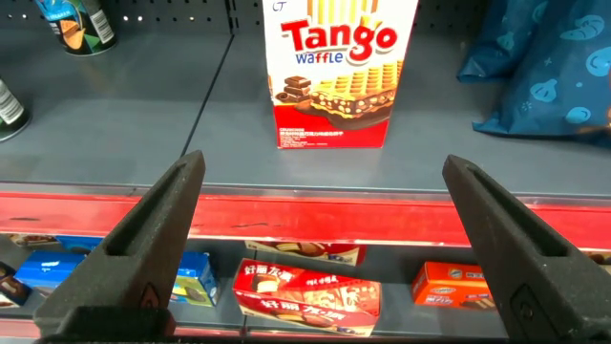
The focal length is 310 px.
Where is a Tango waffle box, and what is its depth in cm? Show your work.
Position in the image: (336, 39)
Edge pixels: (268, 74), (400, 74)
Size in pixels = 400 - 268 = 132 px
True size ≈ 9.8 cm
Distance from the camera = focal length * true size / size in pixels = 310 * 9.8 / 132 = 23.0 cm
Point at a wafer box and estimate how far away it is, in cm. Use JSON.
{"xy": [449, 286], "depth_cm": 52.1}
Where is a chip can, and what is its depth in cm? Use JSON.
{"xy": [77, 19], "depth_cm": 37.5}
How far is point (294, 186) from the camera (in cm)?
25.2
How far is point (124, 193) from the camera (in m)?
0.256
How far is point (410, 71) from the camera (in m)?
0.374
